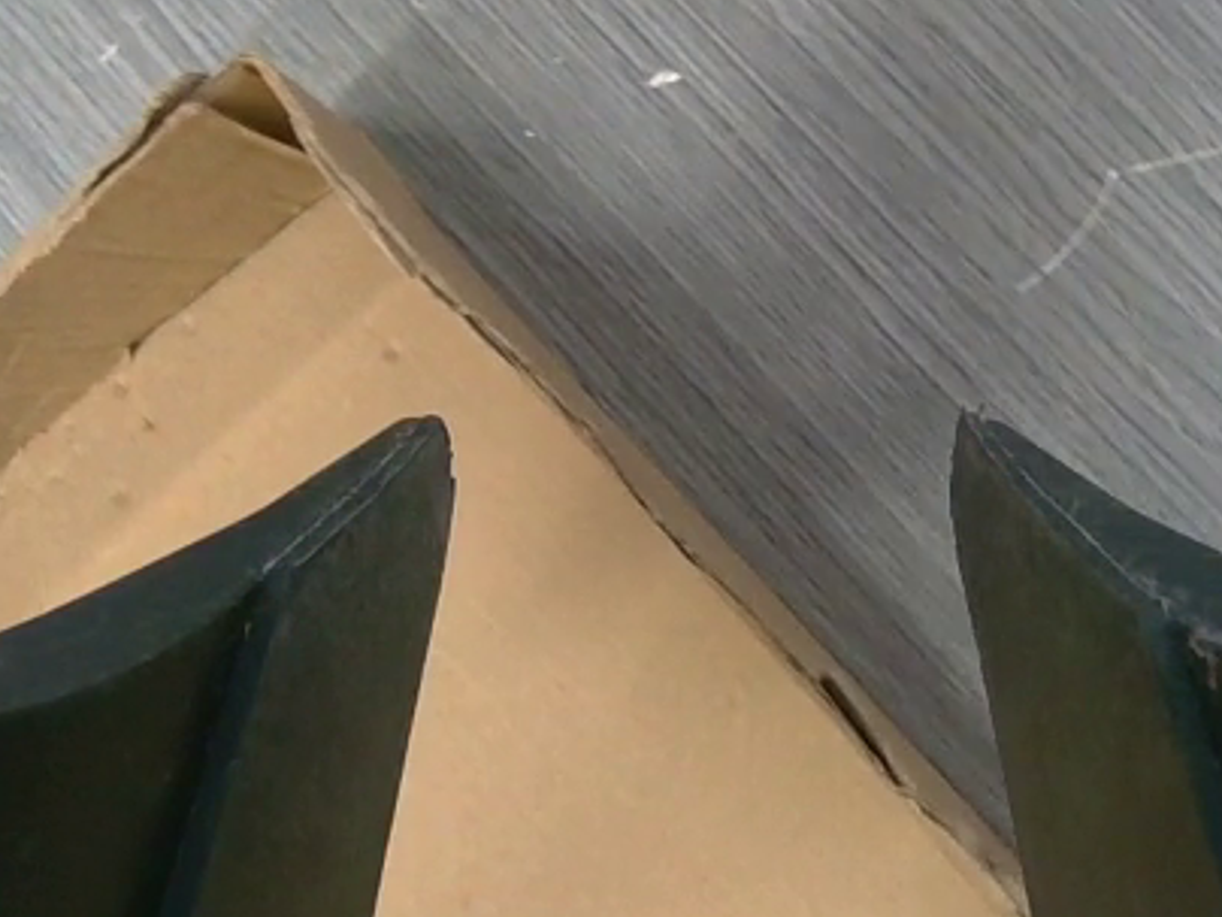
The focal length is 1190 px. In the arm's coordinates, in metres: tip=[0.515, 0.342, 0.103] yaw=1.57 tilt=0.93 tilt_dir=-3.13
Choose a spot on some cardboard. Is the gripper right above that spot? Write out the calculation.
Cardboard: at (657, 809)
Where the gripper would land: (704, 408)
Gap right in the picture: about -0.009 m
Gap up in the picture: about -0.079 m
Picture right, in the arm's axes = (cos(yaw), sin(yaw)) = (cos(1.57), sin(1.57)) = (0.001, 1.000)
Picture up, in the arm's axes = (-sin(yaw), cos(yaw)) = (-1.000, 0.001)
Move = gap right * picture right + gap up * picture up = -0.009 * (0.001, 1.000) + (-0.079) * (-1.000, 0.001) = (0.079, -0.009) m
Target = tip + move = (0.515, 0.342) + (0.079, -0.009) = (0.594, 0.333) m
Distance to move = sqrt(0.079^2 + (-0.009)^2) = 0.080 m
Lined up (within 0.02 m)? 0.080 >= 0.02, so no
